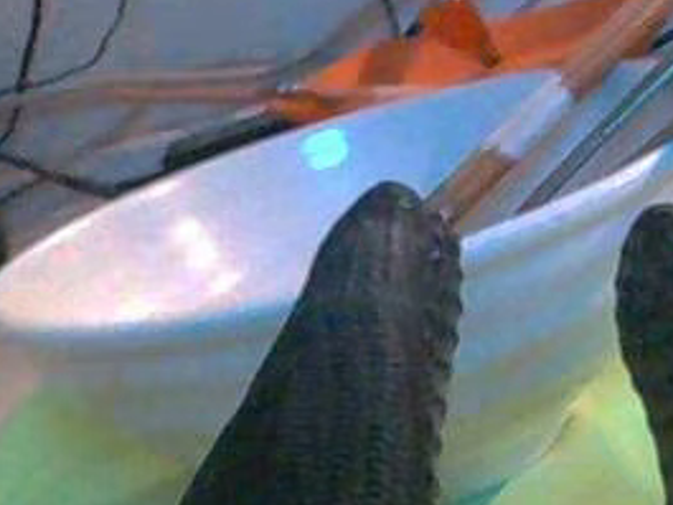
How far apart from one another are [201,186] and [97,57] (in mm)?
368

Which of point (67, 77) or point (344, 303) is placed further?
point (67, 77)

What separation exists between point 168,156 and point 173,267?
341mm

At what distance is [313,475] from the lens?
6.6 cm

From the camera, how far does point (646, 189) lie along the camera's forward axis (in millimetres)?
177

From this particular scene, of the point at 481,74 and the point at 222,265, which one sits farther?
the point at 481,74

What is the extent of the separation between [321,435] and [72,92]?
0.61m

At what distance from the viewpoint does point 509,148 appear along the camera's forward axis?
21.0cm

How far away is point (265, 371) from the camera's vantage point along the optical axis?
0.08 m

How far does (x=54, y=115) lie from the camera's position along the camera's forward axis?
655 millimetres

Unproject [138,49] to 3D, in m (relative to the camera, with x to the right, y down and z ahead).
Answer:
(-0.118, -0.123, 0.632)

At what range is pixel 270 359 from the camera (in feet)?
0.26

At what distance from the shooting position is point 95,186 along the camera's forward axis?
25.29 inches

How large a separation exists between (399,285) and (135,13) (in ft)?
1.87

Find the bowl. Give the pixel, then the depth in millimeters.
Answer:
(212, 343), 176 millimeters

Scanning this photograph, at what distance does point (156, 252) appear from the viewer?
0.928 feet

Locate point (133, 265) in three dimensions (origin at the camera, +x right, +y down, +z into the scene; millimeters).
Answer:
(-52, 3, 279)

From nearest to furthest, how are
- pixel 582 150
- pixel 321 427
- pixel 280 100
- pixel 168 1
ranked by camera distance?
pixel 321 427 → pixel 582 150 → pixel 280 100 → pixel 168 1
